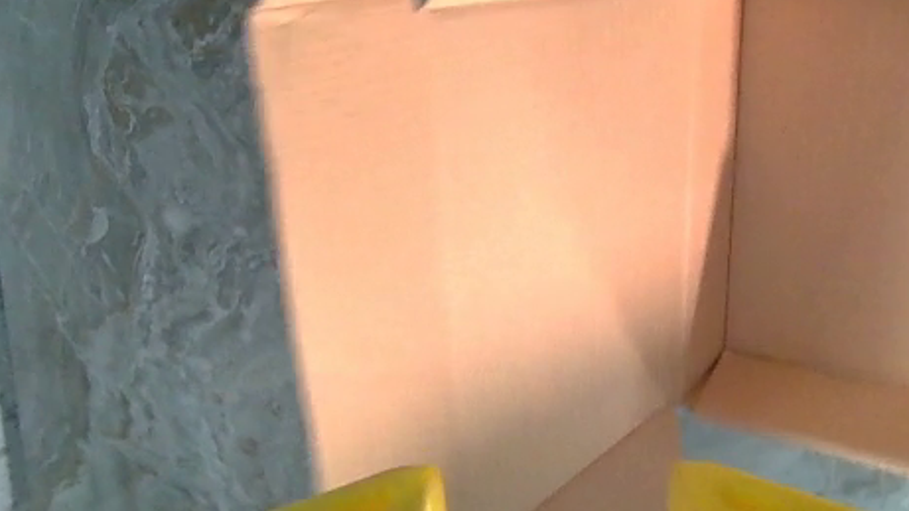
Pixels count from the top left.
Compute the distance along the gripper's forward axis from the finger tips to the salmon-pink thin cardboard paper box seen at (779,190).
178 mm
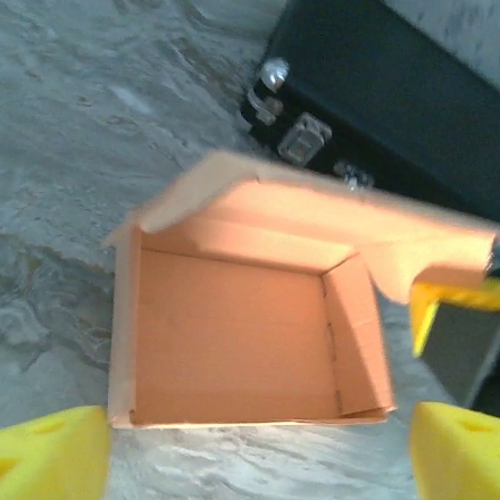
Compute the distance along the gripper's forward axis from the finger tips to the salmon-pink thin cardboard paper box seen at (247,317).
162 mm
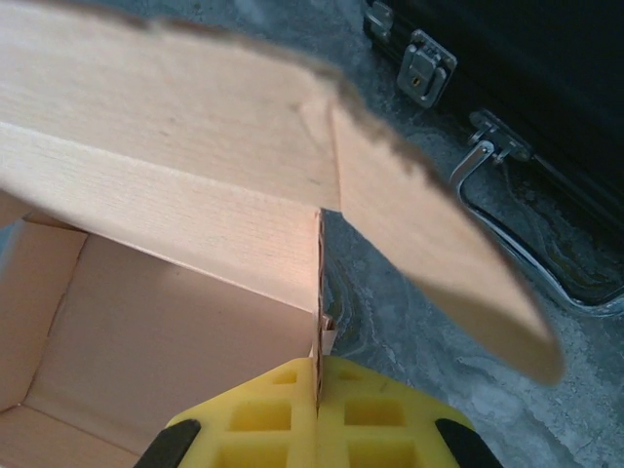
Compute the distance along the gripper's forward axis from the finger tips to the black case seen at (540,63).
100 mm
